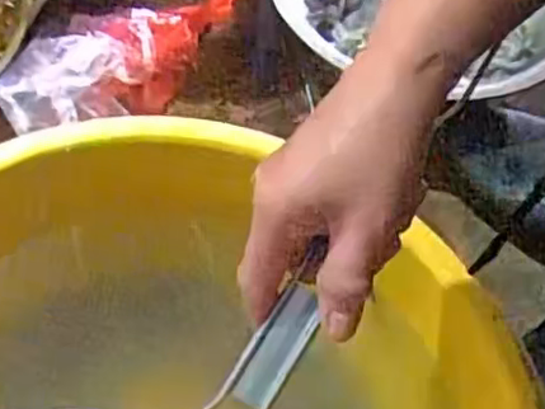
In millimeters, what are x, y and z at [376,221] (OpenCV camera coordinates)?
(45, 7, 337)

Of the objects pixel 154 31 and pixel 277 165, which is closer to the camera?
pixel 277 165

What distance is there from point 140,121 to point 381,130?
7.81 inches

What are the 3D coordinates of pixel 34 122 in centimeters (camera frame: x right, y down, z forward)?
(-19.6, -6.8, 63.1)

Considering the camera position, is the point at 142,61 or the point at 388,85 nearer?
the point at 388,85

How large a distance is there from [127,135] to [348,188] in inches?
7.61

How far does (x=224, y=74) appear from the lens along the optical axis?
0.714m

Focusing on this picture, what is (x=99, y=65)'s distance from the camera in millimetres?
664

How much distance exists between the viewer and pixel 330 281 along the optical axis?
344mm

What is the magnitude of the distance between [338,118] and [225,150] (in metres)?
0.163

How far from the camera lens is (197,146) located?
484mm

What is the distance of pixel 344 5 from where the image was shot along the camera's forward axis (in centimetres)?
69.6

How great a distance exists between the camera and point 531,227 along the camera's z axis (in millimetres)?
623

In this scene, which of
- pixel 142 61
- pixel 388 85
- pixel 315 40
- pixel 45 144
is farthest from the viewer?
pixel 142 61

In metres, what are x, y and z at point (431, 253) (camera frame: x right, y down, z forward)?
(0.094, 0.029, 0.471)

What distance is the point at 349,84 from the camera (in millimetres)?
339

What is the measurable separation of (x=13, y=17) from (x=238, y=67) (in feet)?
0.666

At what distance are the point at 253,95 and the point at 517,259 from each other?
269 mm

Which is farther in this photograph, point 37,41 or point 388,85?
point 37,41

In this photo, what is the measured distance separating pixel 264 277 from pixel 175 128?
0.160 m

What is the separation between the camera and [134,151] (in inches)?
18.86

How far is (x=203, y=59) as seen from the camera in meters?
0.710

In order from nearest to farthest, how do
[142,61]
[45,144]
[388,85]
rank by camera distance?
[388,85] → [45,144] → [142,61]
